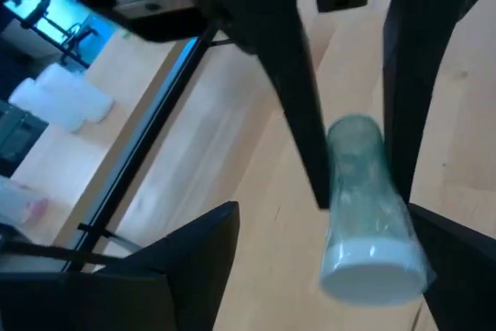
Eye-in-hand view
Edge to edge, the white cap at x=374, y=268 spans 2.6cm.
The estimated depth of the white cap at x=374, y=268 from the camera is 7.1cm.
